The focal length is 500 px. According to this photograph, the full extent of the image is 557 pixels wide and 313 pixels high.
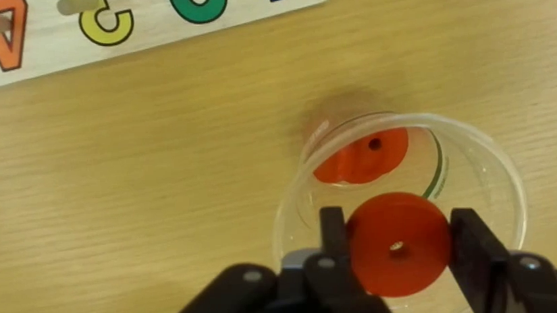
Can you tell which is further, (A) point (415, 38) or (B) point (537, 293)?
(A) point (415, 38)

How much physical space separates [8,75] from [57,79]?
2.1cm

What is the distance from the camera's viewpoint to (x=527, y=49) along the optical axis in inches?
10.40

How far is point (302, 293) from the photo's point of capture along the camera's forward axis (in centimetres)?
12.0

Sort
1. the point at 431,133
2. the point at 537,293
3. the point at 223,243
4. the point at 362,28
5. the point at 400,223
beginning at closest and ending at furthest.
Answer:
the point at 537,293 < the point at 400,223 < the point at 362,28 < the point at 431,133 < the point at 223,243

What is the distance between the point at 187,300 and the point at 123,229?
63mm

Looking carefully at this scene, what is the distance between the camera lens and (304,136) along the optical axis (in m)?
0.277

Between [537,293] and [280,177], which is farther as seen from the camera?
[280,177]

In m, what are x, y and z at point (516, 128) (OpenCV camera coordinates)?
(0.139, -0.016, 0.282)

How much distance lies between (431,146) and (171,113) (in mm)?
148

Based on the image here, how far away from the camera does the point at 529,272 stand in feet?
0.386

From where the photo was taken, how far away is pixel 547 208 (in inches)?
11.95

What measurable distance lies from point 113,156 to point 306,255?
171mm

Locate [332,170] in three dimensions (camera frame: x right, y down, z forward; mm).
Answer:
(28, 7, 255)

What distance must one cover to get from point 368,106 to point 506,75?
0.256 ft

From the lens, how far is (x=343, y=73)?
26.5 centimetres

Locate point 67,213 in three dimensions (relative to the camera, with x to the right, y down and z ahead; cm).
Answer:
(-11.9, 3.3, 28.8)

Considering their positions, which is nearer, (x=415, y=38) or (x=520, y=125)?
(x=415, y=38)

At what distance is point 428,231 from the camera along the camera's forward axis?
0.538 feet

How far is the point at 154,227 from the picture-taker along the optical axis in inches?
11.59

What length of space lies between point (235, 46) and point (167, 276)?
147mm

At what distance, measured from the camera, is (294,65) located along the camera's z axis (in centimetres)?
26.2

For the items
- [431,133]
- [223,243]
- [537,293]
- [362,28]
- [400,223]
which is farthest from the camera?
[223,243]
